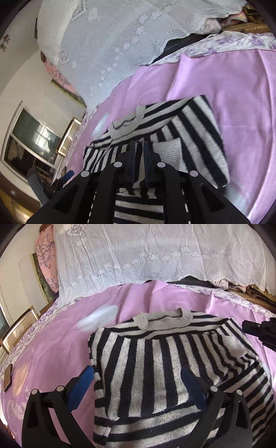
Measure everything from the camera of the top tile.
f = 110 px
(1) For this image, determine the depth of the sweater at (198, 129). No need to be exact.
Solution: 5 inches
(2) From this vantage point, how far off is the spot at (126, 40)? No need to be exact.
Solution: 17 inches
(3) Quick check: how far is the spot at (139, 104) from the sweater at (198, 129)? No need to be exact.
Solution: 9 inches
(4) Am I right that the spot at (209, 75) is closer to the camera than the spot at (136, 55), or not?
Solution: yes
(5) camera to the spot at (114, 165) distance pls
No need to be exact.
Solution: 3 inches
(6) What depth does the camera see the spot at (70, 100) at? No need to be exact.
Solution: 56 inches
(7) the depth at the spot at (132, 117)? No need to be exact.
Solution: 12 inches
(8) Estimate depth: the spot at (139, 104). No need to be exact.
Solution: 13 inches
